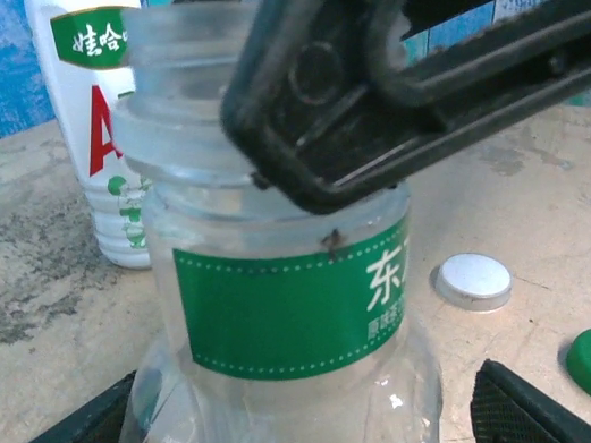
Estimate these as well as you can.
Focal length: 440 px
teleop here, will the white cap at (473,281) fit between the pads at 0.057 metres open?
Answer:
Yes.
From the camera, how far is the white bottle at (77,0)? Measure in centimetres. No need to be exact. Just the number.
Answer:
20
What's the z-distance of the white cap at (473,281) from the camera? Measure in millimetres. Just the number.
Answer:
243
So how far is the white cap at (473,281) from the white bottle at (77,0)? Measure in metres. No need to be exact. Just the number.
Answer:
0.24
